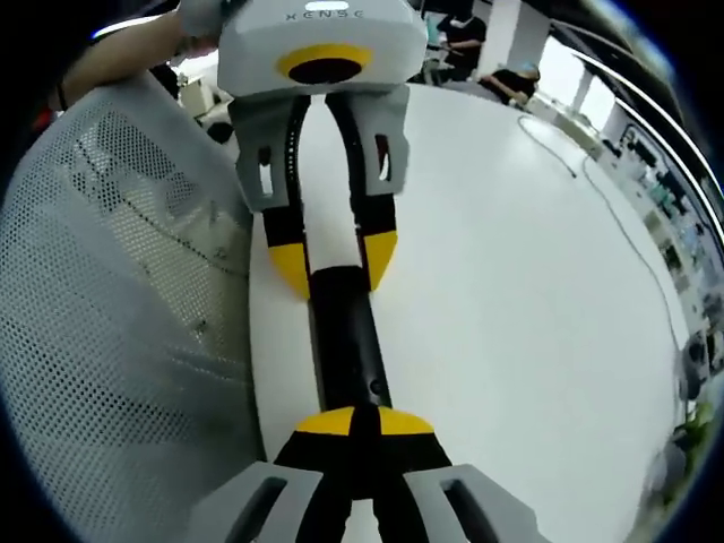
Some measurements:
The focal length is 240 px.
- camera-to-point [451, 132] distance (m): 0.324
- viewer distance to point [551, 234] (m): 0.223
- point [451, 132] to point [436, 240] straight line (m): 0.275
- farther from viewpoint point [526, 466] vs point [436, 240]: point [436, 240]
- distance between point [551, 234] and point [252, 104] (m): 0.322
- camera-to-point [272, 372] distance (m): 0.143
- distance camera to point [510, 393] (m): 0.141
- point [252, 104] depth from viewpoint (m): 0.078
